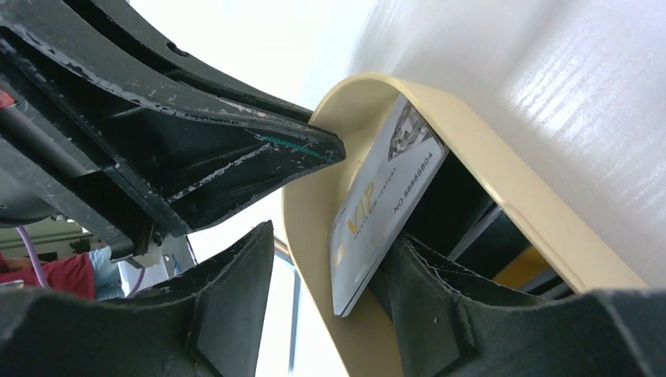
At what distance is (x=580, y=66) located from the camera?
109 mm

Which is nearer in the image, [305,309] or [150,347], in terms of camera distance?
[150,347]

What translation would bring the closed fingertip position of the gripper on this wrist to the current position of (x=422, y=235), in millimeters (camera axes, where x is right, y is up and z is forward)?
(39, -2, -8)

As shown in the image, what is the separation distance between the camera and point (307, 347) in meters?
0.24

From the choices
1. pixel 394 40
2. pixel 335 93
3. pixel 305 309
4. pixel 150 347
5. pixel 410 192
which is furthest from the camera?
pixel 305 309

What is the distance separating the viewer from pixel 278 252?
0.25m

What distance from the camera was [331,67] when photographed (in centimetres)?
20.2

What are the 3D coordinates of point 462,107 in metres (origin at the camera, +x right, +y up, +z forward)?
(0.049, 0.030, 0.125)

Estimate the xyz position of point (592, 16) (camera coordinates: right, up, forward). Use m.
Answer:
(0.082, 0.054, 0.106)

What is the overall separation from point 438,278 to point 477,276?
1.0 centimetres

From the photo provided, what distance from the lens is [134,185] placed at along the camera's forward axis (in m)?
0.12

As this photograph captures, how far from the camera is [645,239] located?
101 mm

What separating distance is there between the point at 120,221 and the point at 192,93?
2.24 inches

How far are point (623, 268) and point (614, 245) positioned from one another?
0.040 ft

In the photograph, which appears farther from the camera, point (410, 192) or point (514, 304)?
point (410, 192)

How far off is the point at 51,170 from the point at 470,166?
0.420ft

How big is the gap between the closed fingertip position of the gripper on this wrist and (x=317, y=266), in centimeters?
2.9

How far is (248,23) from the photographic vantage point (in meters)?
0.27

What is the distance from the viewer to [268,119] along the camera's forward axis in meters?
0.14

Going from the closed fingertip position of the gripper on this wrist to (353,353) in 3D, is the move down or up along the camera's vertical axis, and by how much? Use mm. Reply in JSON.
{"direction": "down", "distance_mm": 54}

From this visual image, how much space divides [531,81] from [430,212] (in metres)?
0.06

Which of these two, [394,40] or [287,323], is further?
[287,323]

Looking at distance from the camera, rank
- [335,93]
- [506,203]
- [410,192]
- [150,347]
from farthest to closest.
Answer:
[335,93]
[410,192]
[506,203]
[150,347]

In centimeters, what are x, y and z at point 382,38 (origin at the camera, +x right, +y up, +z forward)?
(2.6, 7.6, 17.0)

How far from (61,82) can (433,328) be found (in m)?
0.12

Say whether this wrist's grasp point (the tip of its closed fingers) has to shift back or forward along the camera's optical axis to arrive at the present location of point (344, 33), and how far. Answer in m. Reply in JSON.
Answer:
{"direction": "forward", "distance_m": 0.041}

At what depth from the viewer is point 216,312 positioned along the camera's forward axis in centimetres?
7.8
